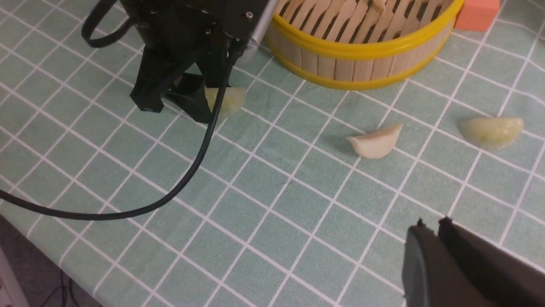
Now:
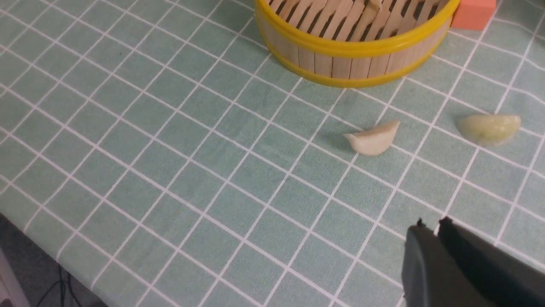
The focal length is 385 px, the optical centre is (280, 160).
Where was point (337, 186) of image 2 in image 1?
[339, 190]
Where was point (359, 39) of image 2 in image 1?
[362, 41]
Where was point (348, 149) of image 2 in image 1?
[350, 152]
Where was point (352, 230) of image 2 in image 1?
[354, 234]
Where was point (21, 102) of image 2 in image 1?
[26, 104]
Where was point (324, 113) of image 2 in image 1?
[327, 116]
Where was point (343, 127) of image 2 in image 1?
[346, 130]
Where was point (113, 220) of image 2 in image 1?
[116, 223]
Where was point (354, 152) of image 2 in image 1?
[357, 155]
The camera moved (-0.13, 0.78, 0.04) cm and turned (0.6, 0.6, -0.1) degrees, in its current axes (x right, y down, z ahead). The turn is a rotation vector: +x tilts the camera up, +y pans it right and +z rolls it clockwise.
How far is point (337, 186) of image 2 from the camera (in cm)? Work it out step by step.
Match in image 1: (339, 190)
Lens distortion: small
Corrected for the turn = (339, 190) rotated by (-0.6, -0.6, 0.1) degrees = (335, 194)
Parallax in y = 194 − 186 = 8 px, too small to triangulate
Depth ≈ 37.4 cm
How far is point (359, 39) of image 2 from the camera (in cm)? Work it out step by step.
Match in image 1: (362, 41)
Lens distortion: small
Corrected for the turn = (362, 41) rotated by (-0.6, -0.6, 0.1) degrees = (358, 46)
Parallax in y = 46 − 39 = 7 px, too small to triangulate
Depth ≈ 40.8 cm
